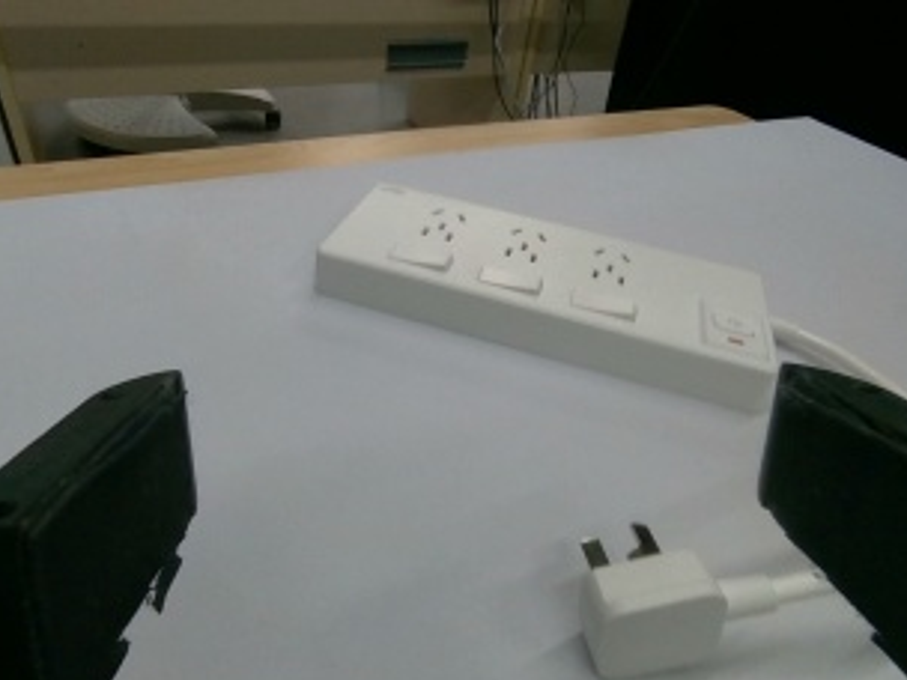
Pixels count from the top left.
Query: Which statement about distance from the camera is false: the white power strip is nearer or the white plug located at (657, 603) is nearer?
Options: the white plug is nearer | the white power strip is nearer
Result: the white power strip is nearer
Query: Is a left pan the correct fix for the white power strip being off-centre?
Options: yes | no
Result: no
